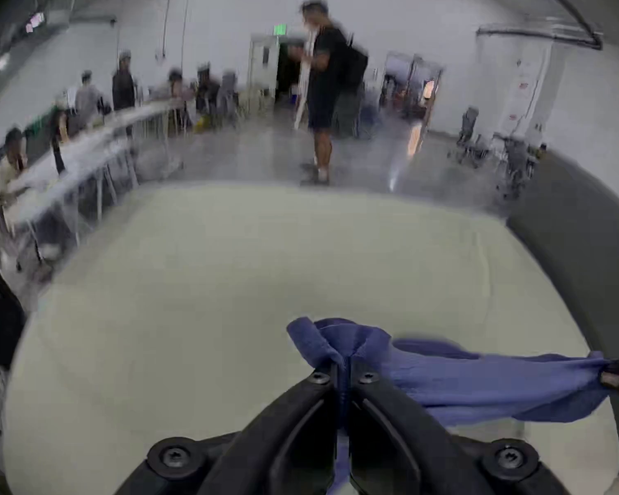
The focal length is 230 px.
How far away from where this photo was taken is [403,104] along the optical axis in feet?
18.074

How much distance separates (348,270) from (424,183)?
247.8 centimetres

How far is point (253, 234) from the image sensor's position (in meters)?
0.728

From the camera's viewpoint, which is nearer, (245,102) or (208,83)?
(208,83)

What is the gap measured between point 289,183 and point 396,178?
4.327ft

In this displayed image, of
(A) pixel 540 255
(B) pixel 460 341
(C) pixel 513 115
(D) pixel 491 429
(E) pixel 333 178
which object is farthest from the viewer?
(C) pixel 513 115

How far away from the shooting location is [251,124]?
13.343 feet

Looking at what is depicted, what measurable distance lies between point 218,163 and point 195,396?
2.552 metres

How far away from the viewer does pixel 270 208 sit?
0.853 m

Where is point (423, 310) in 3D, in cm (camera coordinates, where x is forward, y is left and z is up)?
(53.4, -28.9, -16.2)

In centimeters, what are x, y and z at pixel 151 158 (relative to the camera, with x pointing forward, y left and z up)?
(264.1, 220.2, 122.0)

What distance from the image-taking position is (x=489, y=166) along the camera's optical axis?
406.9 cm

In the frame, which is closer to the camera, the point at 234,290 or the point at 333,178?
the point at 234,290

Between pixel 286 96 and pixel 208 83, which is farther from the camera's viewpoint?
pixel 286 96

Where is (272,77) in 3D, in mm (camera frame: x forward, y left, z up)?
(5094, 1094, 4417)

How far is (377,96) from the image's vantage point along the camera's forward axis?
5.186 meters

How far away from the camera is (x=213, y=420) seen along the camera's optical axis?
0.321m

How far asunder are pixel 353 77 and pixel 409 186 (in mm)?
1411

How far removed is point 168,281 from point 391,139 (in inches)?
187.95

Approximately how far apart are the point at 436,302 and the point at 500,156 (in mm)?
5903

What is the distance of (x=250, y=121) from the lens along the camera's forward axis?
431.9cm

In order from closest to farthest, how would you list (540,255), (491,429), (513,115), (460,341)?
(491,429)
(460,341)
(540,255)
(513,115)

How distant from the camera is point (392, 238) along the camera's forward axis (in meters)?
0.765
